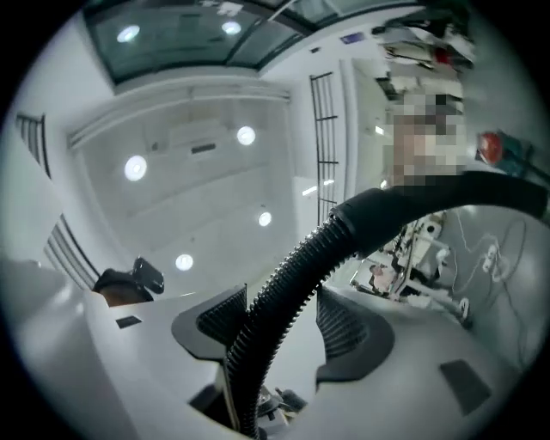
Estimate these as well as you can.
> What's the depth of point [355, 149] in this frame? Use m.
I'd say 2.726m.
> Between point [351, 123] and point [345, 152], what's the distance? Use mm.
Roughly 752mm in a straight line.
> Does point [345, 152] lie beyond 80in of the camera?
Yes
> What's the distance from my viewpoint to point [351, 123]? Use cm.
Roughly 245.1cm from the viewpoint.
